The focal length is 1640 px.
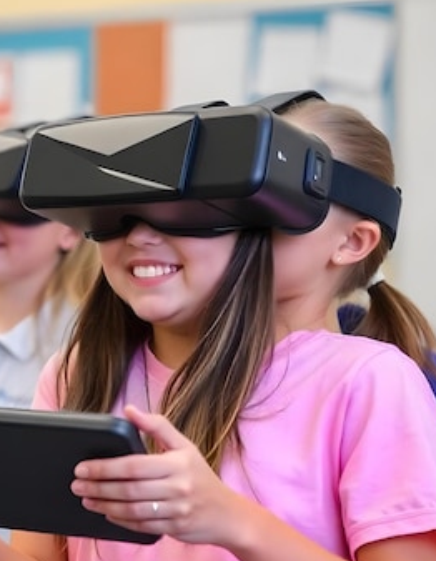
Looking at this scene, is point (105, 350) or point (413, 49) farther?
point (413, 49)

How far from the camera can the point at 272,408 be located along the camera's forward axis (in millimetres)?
1401

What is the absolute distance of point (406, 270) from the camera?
17.1 ft

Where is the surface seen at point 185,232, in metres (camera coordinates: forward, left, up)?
(1.38, 0.03, 0.04)

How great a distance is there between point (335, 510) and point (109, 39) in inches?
179

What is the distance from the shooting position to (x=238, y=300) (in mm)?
1395

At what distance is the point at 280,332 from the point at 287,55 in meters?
4.00

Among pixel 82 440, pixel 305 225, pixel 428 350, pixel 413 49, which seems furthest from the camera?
pixel 413 49

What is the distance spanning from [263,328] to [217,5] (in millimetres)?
4219

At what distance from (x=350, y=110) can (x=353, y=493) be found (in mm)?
384

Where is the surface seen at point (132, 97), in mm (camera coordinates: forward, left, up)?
(5703, 297, 632)

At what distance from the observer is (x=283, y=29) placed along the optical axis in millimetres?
5407

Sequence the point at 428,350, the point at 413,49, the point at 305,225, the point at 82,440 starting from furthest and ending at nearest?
the point at 413,49
the point at 428,350
the point at 305,225
the point at 82,440

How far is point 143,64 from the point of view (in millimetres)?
5669

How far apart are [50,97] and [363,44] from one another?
1.24 m

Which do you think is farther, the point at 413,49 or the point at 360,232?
the point at 413,49

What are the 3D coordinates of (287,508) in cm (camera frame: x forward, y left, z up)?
(136, -6, -19)

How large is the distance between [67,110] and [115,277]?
453 centimetres

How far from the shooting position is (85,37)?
19.1 feet

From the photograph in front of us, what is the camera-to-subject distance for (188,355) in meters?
1.45

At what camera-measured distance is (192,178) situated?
1.29m

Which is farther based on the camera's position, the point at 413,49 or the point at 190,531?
the point at 413,49

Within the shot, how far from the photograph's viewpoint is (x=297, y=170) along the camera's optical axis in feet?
4.36
